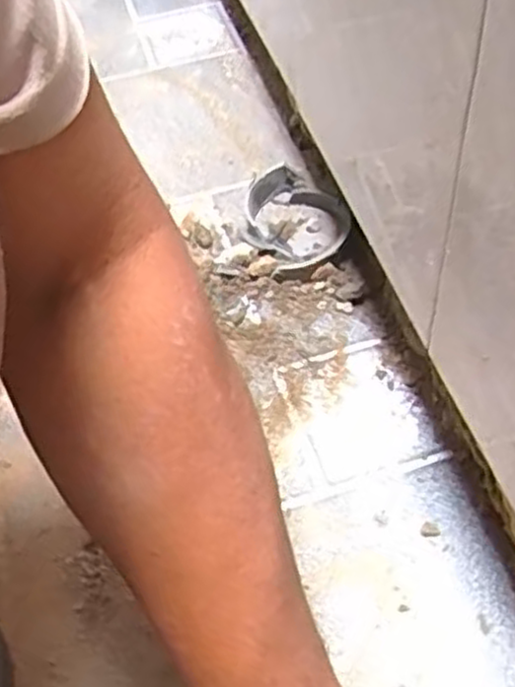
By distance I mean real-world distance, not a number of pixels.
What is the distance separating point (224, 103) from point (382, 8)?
15.43 inches

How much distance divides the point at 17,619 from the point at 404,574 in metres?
0.230

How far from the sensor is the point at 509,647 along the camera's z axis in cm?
43.3

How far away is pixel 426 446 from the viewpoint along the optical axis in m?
0.503

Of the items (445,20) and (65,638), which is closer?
(445,20)

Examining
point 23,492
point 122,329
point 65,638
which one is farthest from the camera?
point 23,492

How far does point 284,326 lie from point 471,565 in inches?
8.27

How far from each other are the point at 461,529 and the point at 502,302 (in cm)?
20.0

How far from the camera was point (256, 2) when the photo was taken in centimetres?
61.6

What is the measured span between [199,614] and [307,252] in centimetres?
35.1

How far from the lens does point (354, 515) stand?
48.0cm

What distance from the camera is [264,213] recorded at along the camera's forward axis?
638mm

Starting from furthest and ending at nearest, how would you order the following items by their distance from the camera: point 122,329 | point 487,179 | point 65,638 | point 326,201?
point 326,201, point 65,638, point 487,179, point 122,329

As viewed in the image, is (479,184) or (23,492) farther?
(23,492)

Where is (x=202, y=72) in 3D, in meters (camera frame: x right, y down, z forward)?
(-0.057, -0.280, 0.752)

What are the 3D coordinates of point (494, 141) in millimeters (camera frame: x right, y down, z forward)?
(92, -78, 284)

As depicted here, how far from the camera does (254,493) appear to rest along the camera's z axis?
0.991 ft

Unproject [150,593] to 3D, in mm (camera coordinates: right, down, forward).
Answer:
(-43, 100, 310)

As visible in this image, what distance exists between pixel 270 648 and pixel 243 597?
25 millimetres

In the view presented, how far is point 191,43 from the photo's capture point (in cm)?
79.3

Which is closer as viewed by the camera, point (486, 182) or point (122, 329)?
point (122, 329)

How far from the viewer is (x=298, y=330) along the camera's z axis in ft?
1.853

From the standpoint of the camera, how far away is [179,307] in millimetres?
270
